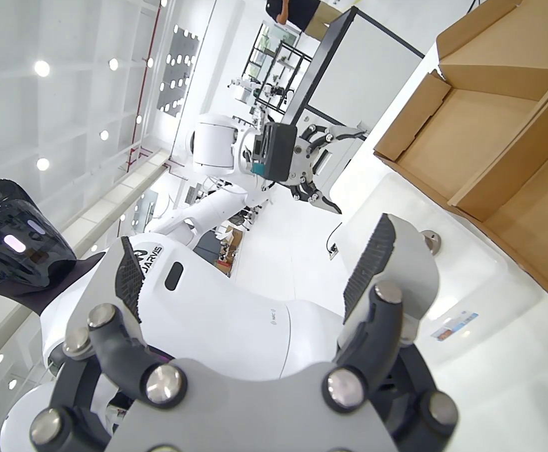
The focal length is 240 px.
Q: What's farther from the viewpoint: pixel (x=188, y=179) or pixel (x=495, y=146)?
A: Pixel (x=188, y=179).
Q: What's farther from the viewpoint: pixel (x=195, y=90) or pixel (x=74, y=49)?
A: Pixel (x=195, y=90).
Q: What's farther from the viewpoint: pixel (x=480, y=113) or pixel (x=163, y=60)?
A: Pixel (x=163, y=60).
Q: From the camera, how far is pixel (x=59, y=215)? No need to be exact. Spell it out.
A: Five hundred one centimetres.
